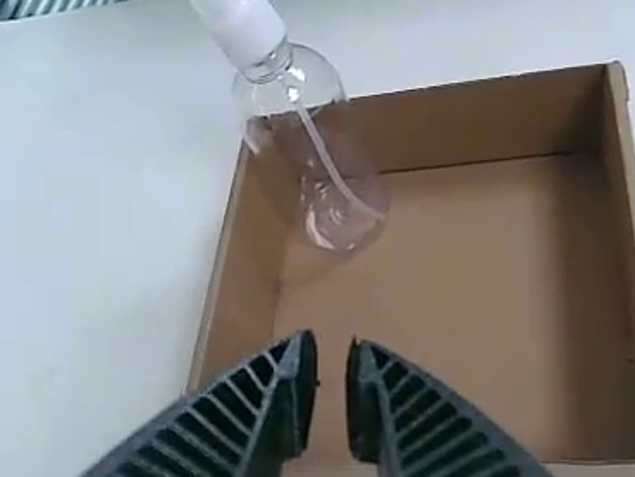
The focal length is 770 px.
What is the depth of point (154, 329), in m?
0.36
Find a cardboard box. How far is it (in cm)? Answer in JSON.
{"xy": [506, 276], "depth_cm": 32.7}
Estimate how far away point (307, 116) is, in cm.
29.9
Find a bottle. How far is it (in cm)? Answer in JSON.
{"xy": [288, 90], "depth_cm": 29.1}
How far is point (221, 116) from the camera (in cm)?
43.1
